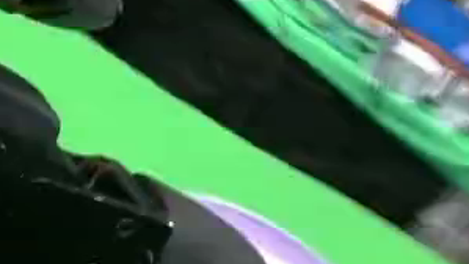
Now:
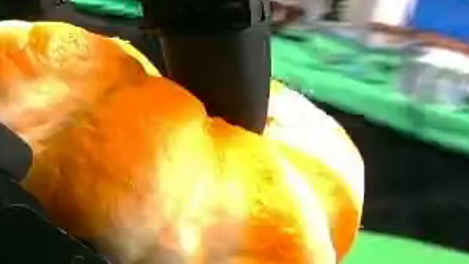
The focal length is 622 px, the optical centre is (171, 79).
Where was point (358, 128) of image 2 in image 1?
[320, 89]
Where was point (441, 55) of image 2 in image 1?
[413, 52]
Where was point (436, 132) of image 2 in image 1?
[387, 117]
